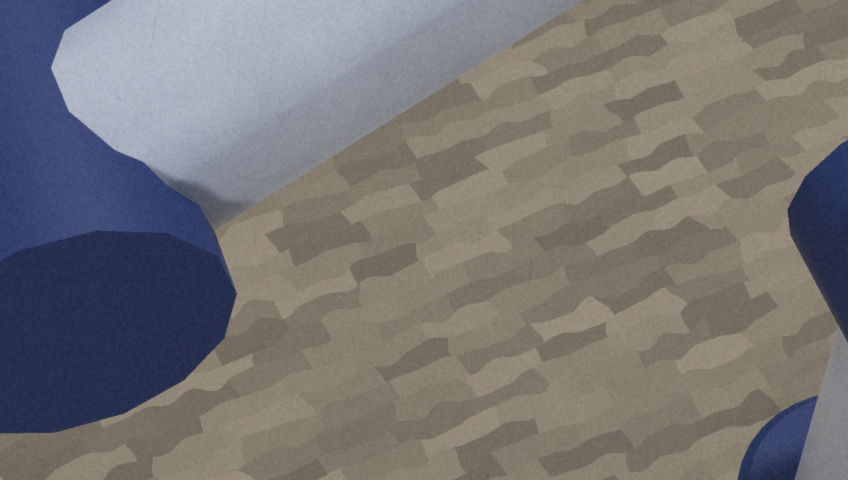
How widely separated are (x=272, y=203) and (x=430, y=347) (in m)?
0.101

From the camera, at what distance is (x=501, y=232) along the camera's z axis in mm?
1014

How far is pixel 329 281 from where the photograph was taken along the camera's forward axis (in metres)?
0.998

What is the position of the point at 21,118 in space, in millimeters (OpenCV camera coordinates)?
(-90, -27, 523)

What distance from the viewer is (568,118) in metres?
1.051

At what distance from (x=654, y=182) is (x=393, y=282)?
0.416ft

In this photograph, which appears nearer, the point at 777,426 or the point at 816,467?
the point at 816,467

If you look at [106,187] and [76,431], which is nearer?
[106,187]

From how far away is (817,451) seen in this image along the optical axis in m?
0.855

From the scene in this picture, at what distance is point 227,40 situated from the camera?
521mm

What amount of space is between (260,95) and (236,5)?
0.021 metres

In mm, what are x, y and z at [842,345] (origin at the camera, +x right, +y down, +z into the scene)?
(144, 36, 805)

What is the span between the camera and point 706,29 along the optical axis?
42.64 inches

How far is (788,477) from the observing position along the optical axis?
90.4 centimetres

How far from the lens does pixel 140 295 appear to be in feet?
1.737

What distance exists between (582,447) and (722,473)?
0.188 ft

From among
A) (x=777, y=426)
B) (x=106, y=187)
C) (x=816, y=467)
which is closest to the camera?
(x=106, y=187)

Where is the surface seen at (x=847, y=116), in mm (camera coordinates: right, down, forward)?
(191, -56, 1054)

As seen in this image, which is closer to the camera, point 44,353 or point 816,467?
point 44,353

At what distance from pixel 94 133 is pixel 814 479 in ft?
1.380

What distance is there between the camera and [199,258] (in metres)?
0.526

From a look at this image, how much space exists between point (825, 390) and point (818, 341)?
15.0cm

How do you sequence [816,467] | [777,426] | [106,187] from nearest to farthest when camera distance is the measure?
[106,187] < [816,467] < [777,426]
